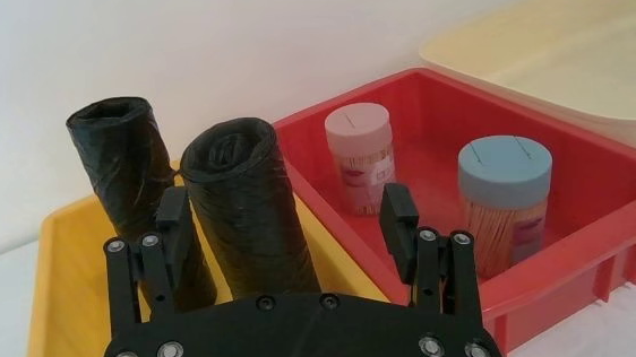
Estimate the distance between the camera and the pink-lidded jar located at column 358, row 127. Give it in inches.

The distance from the camera to the pink-lidded jar located at column 358, row 127 comes out to 13.8 in.

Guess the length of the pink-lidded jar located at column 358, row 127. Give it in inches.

The length of the pink-lidded jar located at column 358, row 127 is about 3.8 in.

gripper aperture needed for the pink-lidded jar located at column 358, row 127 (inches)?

To grasp the pink-lidded jar located at column 358, row 127, the gripper must open about 1.8 in.

